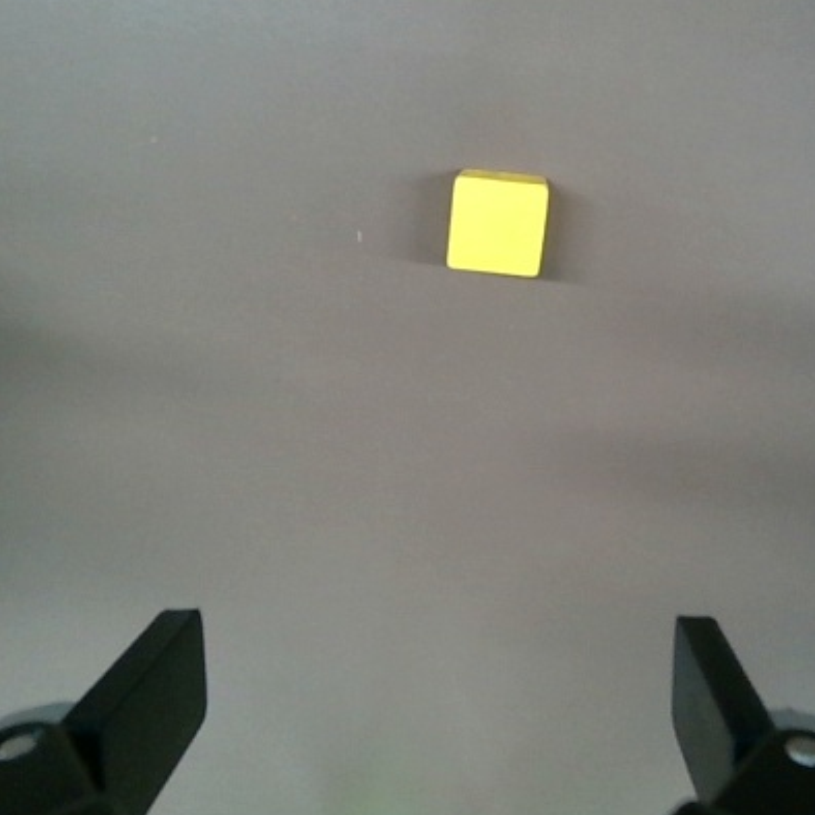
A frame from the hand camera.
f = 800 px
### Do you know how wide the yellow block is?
5 cm

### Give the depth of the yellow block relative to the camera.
43 cm

